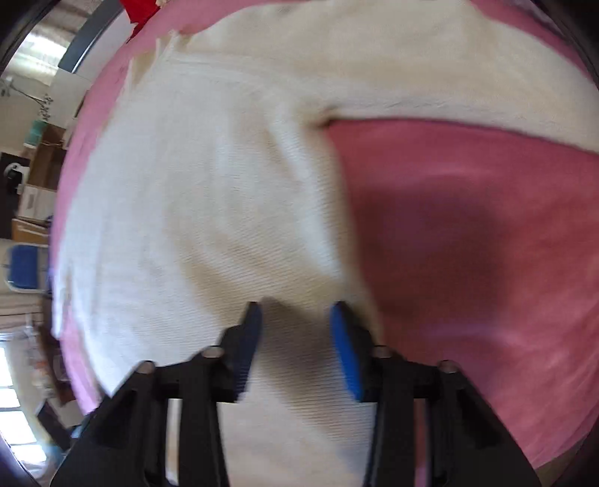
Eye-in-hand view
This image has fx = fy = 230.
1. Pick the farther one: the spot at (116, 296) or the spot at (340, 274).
spot at (116, 296)
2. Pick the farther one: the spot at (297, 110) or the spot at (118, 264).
spot at (118, 264)
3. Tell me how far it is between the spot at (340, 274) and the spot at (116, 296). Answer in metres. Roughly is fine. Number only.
0.25
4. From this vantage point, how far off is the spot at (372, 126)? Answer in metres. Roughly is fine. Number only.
0.14
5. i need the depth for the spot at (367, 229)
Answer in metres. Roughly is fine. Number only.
0.13
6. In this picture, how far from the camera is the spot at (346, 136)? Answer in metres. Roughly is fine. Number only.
0.14
